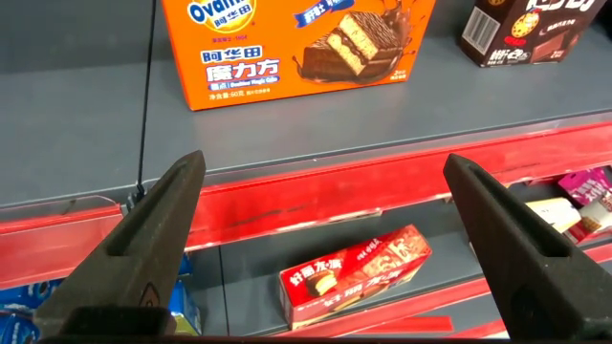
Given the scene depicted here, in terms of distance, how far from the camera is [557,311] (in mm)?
68

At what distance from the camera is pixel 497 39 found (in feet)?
0.881

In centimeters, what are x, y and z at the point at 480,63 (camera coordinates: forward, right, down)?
(28.4, 16.1, -9.7)

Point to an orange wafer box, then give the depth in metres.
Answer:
(297, 48), 0.216 metres

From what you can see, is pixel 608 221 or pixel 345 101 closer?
pixel 345 101

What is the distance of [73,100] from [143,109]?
0.054 m

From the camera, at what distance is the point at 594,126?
25.5 centimetres

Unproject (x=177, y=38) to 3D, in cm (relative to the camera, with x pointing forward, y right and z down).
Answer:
(18.7, -7.5, -7.9)

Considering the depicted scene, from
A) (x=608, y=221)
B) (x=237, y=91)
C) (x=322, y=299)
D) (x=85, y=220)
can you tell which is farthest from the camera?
(x=608, y=221)

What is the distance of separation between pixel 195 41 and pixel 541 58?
1.011 feet

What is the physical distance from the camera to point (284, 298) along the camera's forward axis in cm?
47.6

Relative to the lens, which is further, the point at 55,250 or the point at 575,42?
the point at 575,42

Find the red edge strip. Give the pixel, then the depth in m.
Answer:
(316, 195), 0.212 m

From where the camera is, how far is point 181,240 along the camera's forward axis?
0.323ft

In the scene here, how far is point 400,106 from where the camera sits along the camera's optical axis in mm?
246

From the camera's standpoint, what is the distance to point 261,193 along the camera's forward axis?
20.0 cm

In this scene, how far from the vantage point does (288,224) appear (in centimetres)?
21.6

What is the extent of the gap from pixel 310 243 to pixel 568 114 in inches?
17.76

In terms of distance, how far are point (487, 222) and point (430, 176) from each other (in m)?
0.144
